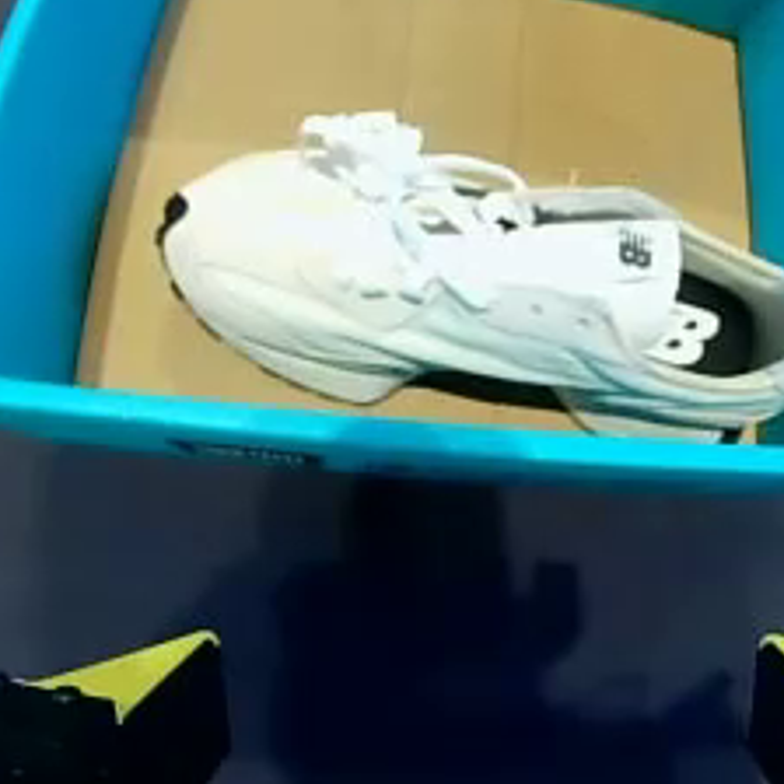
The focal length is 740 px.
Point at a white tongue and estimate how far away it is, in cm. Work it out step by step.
Pixel: (621, 264)
Opposite edges: (502, 285), (677, 285)
Apparent span = 677 - 502 = 175 px
Physical span: about 6.2 cm
Distance from the camera = focal length * physical span / apparent span = 740 * 6.2 / 175 = 26.2 cm
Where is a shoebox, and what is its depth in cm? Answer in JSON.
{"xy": [589, 1], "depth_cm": 41.2}
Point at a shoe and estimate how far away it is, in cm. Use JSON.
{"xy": [362, 264], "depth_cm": 27.1}
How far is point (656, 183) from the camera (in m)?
0.402
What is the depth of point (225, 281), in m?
0.280
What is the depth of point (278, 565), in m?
0.324
